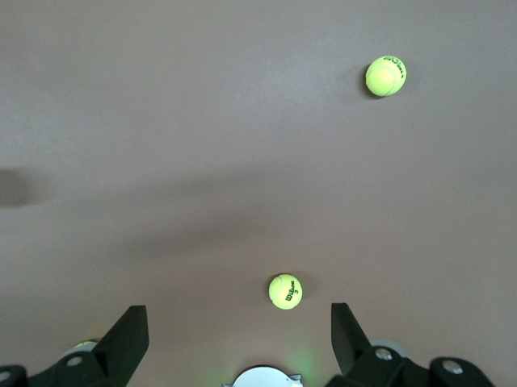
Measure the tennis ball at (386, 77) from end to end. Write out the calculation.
Physical span ~ 6.5 cm
Edge pixels: (386, 56), (386, 95)
Apparent span = 95 - 56 = 39 px
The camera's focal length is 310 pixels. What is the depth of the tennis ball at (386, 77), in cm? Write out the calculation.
Depth = focal length * physical span / apparent span = 310 * 6.5 / 39 = 51.7 cm
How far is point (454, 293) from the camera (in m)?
0.68
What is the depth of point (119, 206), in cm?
63.6
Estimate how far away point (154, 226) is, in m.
0.65
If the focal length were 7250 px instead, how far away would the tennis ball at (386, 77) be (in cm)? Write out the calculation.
Depth = focal length * physical span / apparent span = 7250 * 6.5 / 39 = 1208.3 cm
